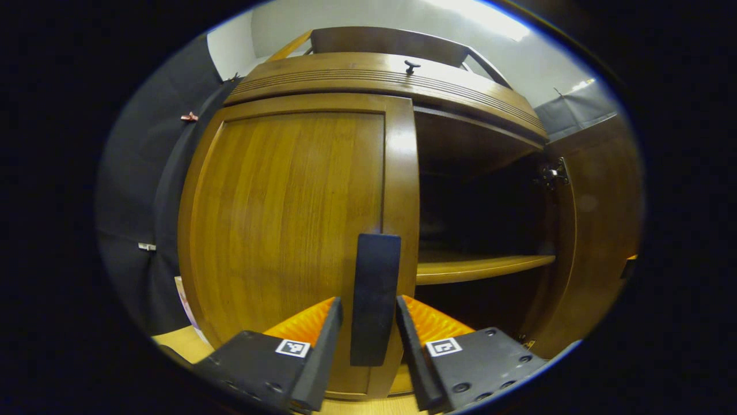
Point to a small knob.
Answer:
(410, 66)

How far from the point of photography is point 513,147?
9.34 inches

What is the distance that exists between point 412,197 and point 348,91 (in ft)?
0.579

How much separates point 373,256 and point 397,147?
12.6 centimetres

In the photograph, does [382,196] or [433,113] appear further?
[433,113]

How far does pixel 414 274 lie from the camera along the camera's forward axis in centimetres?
16.0

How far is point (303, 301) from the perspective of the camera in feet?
0.506

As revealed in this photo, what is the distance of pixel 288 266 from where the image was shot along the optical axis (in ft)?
0.521

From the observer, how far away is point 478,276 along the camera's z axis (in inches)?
6.52

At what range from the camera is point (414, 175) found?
0.579ft

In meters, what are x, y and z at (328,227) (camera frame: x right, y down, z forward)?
(-0.036, 0.019, 0.167)

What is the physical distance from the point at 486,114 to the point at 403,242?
0.245 metres

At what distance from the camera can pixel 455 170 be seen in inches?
17.12

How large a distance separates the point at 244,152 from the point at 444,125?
0.895ft

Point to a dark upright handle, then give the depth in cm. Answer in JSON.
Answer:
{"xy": [375, 271], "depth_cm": 12.7}

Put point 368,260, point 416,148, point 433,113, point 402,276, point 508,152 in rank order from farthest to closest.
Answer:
point 508,152 > point 433,113 > point 416,148 > point 402,276 > point 368,260

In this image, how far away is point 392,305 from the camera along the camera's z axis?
122mm

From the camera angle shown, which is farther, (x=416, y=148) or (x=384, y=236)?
(x=416, y=148)

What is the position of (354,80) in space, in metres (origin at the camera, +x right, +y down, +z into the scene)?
(-0.018, -0.200, 0.193)
